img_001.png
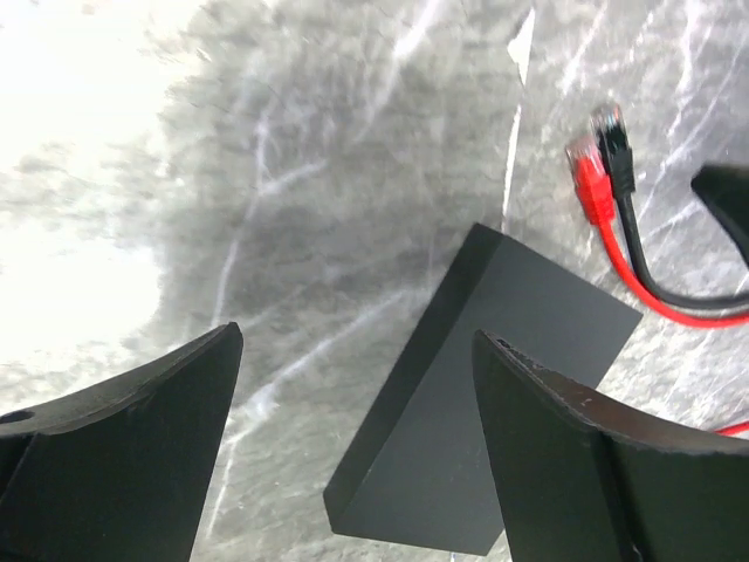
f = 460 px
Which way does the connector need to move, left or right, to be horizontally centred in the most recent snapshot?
left
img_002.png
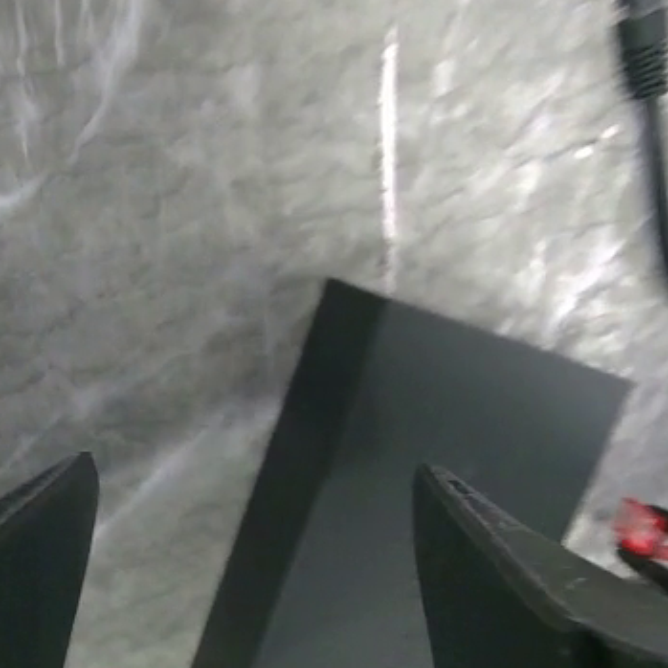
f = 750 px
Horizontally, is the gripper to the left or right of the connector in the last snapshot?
left
